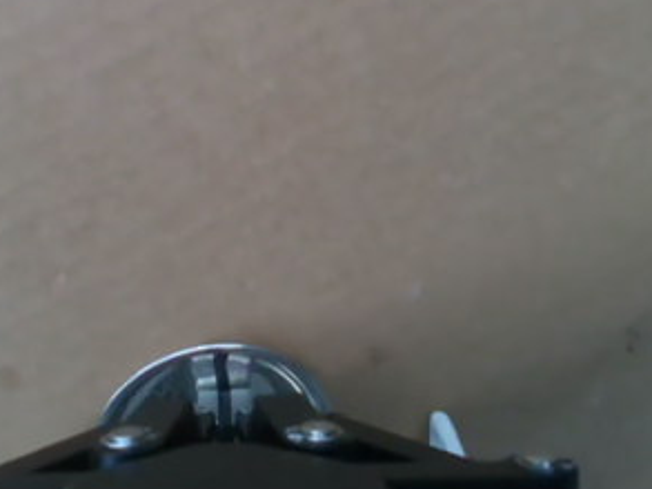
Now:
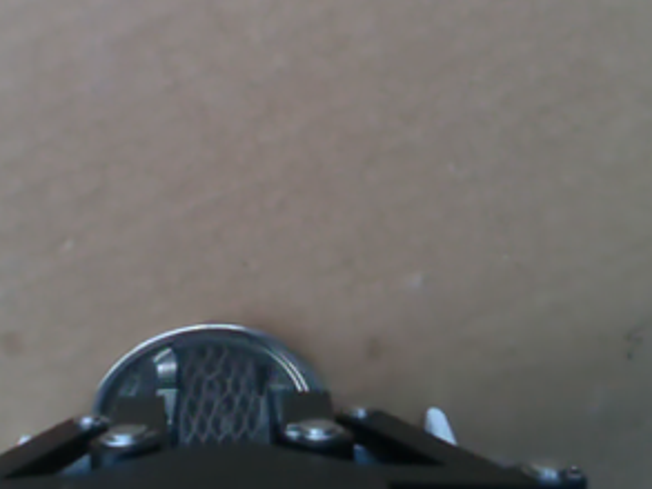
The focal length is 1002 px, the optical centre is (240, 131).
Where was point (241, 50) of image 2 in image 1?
[228, 76]
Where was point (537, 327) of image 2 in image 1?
[537, 328]
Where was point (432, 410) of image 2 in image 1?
[437, 413]
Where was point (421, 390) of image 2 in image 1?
[424, 394]
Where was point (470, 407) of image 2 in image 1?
[474, 409]
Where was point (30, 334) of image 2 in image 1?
[26, 368]
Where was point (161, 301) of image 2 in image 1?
[158, 327]
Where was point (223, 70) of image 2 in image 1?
[210, 97]
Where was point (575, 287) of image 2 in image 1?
[574, 287]
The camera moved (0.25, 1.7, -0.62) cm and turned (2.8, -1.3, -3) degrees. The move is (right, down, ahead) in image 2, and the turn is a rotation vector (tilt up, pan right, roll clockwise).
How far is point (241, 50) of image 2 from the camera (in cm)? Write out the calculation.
Same point in image 1: (228, 76)
Lens distortion: small
Corrected for the turn = (228, 76) rotated by (-2.8, 1.3, 3) degrees = (252, 125)
Parallax in y = 125 - 50 = 75 px
Pixels from centre = 125 - 131 = -6 px
Depth = (focal length * move down - pixels from centre * move ahead) / parallax = (1002 * 1.7 - (-6) * (-0.62)) / 75 = (1703.4 - 3.72) / 75 = 1699.68 / 75 = 22.7 cm
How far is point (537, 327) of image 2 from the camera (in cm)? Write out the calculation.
Same point in image 1: (537, 328)
Lens distortion: small
Corrected for the turn = (537, 328) rotated by (-2.8, 1.3, 3) degrees = (553, 397)
Parallax in y = 397 - 327 = 70 px
Pixels from centre = 397 - 131 = 266 px
Depth = (focal length * move down - pixels from centre * move ahead) / parallax = (1002 * 1.7 - 266 * (-0.62)) / 70 = (1703.4 - (-164.92)) / 70 = 1868.32 / 70 = 26.7 cm
